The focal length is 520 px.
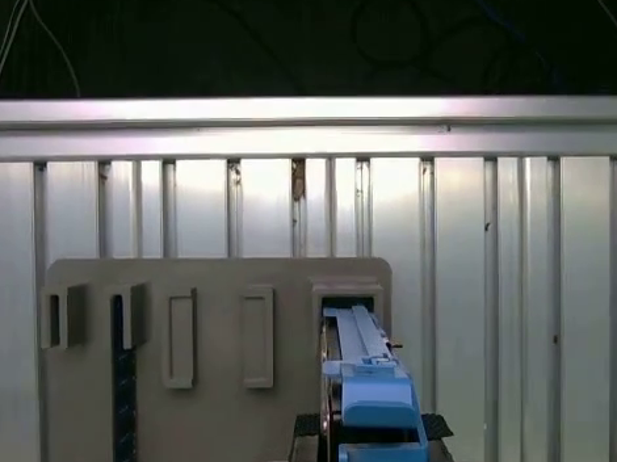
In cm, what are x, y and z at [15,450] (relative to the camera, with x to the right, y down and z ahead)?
(-18.4, 13.8, 33.0)

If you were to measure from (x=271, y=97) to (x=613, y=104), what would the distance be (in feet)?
0.701

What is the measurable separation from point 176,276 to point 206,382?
67mm

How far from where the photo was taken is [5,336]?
33.0cm

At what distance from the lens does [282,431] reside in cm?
31.5

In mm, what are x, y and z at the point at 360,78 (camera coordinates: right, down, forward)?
(115, -336, 1147)

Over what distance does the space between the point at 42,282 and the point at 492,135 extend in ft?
0.972

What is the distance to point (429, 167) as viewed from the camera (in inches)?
12.88

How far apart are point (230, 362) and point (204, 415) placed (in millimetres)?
36

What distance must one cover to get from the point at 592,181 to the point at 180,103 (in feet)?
0.860

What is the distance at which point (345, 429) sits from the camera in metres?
0.125

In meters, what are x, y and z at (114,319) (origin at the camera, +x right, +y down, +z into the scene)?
(-0.109, 0.050, 0.297)

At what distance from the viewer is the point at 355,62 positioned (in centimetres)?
114.6

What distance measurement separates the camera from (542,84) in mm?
1135

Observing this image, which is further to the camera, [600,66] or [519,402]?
[600,66]

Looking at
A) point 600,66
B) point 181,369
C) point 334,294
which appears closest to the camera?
point 334,294

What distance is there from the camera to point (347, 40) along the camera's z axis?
1.145 m

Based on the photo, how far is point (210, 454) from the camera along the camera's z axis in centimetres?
31.8

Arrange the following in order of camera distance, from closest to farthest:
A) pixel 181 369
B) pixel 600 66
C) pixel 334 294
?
pixel 334 294, pixel 181 369, pixel 600 66

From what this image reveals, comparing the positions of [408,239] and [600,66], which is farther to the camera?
[600,66]

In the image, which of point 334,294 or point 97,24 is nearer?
point 334,294

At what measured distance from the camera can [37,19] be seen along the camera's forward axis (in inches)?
46.00

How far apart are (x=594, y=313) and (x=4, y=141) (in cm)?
38.5
